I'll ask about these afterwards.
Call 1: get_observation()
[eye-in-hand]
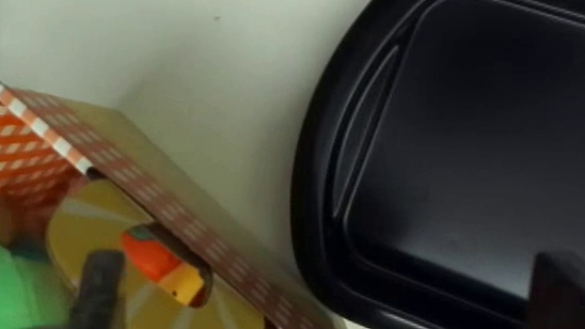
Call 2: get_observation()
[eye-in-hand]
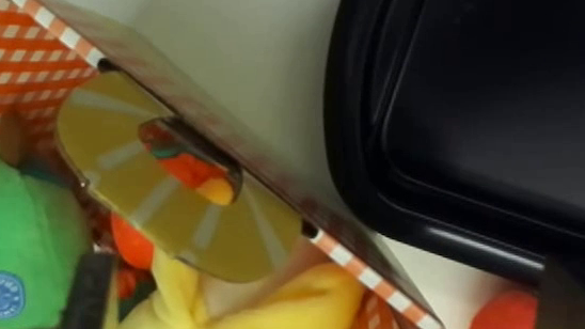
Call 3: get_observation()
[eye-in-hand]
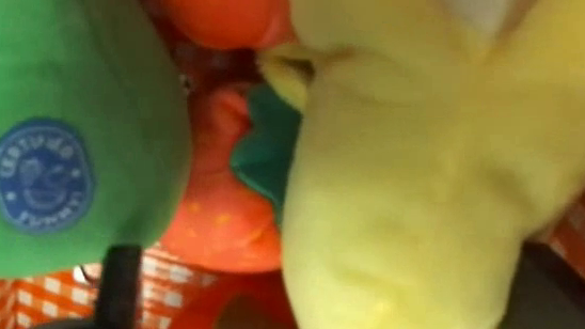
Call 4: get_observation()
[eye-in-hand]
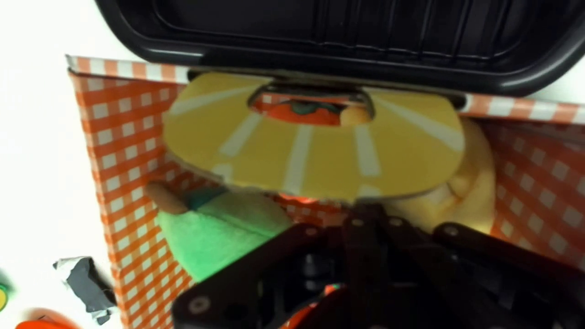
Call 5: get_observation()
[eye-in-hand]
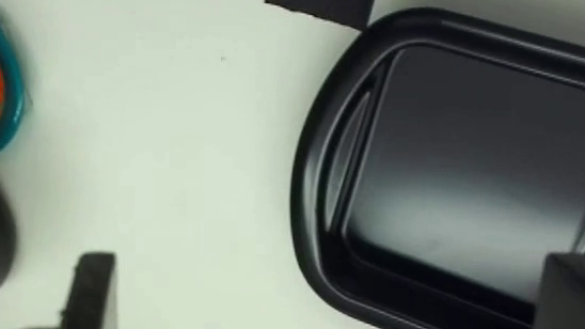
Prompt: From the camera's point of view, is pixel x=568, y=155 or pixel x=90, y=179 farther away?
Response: Pixel x=90, y=179

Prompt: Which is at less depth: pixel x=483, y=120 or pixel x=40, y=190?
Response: Pixel x=483, y=120

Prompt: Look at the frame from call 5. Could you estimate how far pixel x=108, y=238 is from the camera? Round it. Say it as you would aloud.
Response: Eighteen inches

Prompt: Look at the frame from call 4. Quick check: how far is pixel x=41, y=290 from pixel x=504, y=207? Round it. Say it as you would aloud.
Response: Eighteen inches

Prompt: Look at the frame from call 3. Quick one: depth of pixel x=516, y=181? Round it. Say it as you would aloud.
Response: Six inches

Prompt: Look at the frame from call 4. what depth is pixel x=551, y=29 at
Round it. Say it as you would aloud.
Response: Six inches

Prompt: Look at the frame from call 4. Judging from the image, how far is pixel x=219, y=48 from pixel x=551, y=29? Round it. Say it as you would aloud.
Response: Six inches

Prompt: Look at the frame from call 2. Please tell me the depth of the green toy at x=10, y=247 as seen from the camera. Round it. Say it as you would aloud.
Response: Eleven inches

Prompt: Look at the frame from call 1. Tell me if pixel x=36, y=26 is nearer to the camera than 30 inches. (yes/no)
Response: Yes

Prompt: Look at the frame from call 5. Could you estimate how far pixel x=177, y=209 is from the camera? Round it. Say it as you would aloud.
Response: Seventeen inches

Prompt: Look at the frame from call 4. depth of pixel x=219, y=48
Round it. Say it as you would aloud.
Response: Seven inches

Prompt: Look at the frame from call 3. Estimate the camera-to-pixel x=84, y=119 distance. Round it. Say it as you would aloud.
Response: Six inches

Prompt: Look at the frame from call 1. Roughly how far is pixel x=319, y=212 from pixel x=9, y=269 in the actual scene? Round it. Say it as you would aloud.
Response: Five inches

